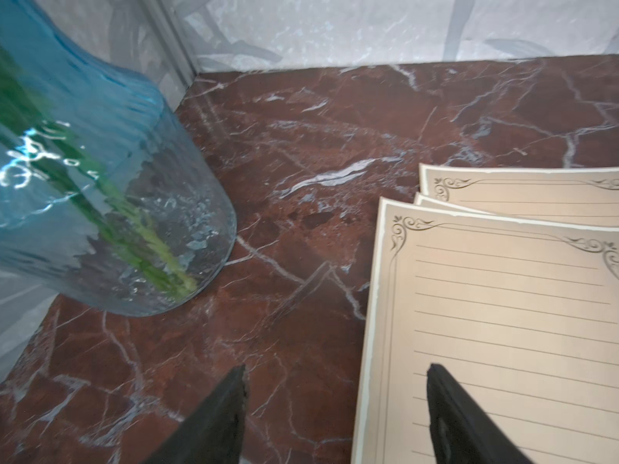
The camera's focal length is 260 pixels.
in-plane offset from the tool axis to the paper near (615, 195)	right: 22.7 cm and up: 1.7 cm
the vase horizontal side vs hand	left
the vase distance to camera	12.5 cm
